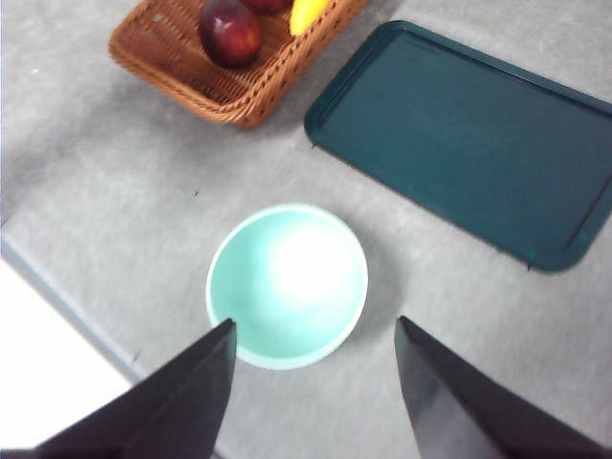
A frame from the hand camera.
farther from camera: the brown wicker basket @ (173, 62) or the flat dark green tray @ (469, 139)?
the brown wicker basket

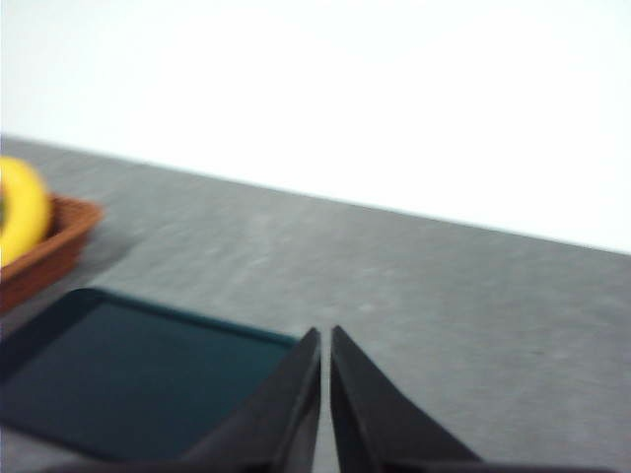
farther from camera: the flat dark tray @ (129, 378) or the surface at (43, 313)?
the surface at (43, 313)

